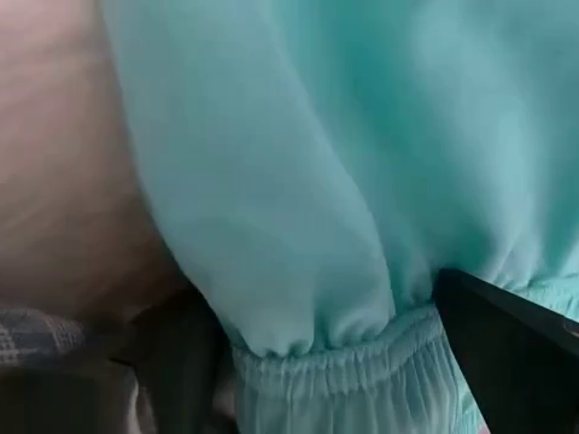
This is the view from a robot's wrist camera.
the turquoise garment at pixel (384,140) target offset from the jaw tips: 1.0 centimetres right, 4.2 centimetres up and 0.5 centimetres back
